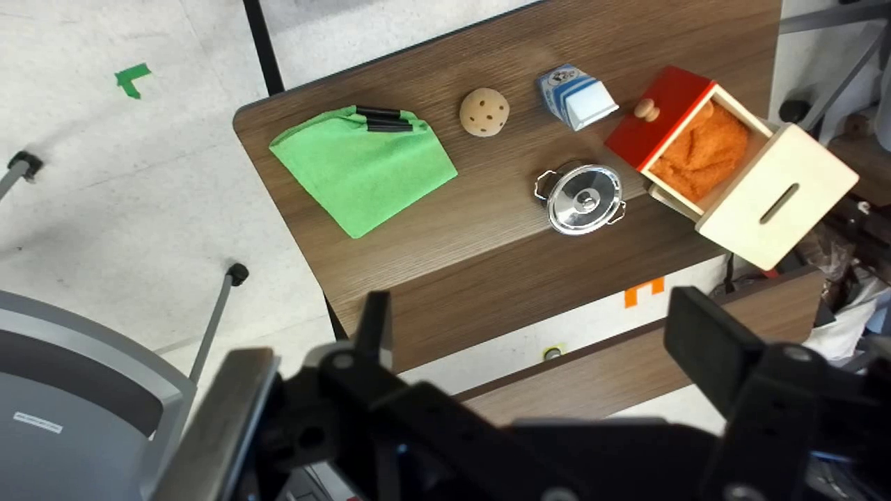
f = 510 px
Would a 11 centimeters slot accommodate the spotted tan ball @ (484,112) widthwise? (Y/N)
Y

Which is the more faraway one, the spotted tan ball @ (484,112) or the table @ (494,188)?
the table

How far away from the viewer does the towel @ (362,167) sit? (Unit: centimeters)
57 centimeters

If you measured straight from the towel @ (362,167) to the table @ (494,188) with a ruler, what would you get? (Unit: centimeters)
16 centimeters

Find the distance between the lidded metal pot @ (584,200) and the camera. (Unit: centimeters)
62 centimeters

